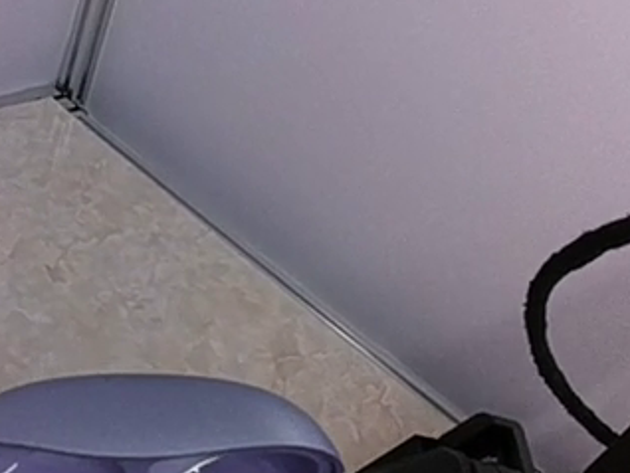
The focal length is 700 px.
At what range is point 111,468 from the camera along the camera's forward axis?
96 mm

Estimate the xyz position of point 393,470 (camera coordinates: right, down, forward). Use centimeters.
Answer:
(1.7, 4.8, 13.9)

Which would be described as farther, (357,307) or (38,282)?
(357,307)

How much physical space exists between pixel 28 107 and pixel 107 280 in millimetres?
273

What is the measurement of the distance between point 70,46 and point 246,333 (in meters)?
0.438

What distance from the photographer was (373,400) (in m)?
0.592

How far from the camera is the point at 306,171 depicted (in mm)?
703

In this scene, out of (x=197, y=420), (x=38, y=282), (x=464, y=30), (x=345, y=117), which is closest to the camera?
(x=197, y=420)

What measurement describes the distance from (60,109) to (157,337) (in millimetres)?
340

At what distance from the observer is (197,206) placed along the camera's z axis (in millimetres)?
792

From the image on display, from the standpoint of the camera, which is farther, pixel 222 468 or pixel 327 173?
pixel 327 173

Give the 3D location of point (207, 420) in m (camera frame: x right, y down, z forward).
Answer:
(-0.015, 0.026, 0.097)

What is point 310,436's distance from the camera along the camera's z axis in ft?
0.329

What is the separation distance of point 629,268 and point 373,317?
26.4 cm

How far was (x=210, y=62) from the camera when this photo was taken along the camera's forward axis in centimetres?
72.2

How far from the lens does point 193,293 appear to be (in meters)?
0.602

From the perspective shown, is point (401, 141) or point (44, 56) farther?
point (44, 56)

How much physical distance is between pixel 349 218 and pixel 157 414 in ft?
1.976

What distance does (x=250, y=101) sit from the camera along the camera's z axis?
0.711 meters

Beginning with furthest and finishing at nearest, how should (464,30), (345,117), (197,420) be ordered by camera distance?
(345,117) → (464,30) → (197,420)

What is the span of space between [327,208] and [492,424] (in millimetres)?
541

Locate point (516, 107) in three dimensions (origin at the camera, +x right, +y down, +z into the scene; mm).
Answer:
(173, -108, 576)

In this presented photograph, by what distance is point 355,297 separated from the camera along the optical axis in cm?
71.9
